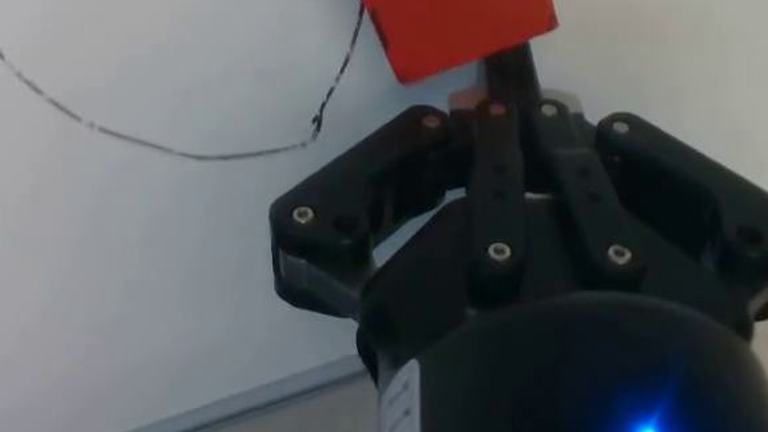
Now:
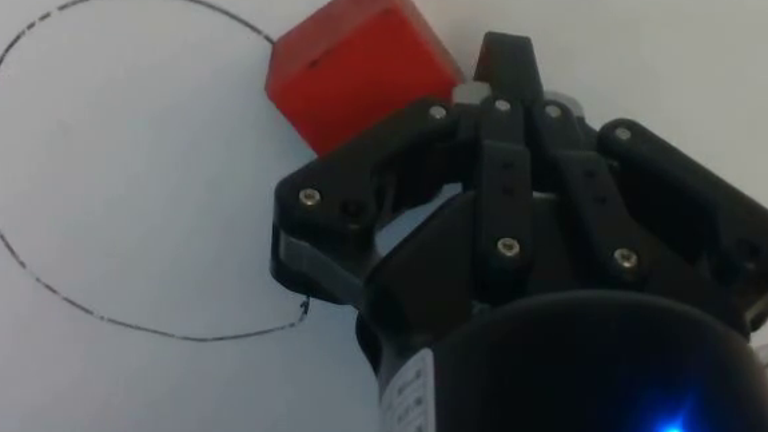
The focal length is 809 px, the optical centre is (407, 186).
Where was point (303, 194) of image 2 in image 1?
moved
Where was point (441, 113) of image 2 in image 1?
moved
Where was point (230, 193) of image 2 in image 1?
out of view
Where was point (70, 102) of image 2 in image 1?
out of view
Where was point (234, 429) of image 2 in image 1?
[244, 266]
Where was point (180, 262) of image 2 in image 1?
[177, 62]
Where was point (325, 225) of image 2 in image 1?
moved
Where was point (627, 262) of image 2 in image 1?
moved
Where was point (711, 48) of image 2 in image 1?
out of view
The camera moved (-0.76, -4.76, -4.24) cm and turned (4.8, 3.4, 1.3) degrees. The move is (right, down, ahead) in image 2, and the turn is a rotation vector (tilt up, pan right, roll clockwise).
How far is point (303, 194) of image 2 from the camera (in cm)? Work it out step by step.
Match in image 1: it moved, so can't triangulate
Depth by eye ≈ 16.3 cm
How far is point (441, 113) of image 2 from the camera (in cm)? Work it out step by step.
Match in image 1: it moved, so can't triangulate
Depth by eye ≈ 19.5 cm
